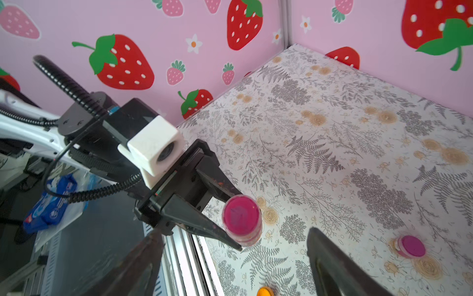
the pink jar located at [240, 213] from gripper fingertips: 0.042 meters
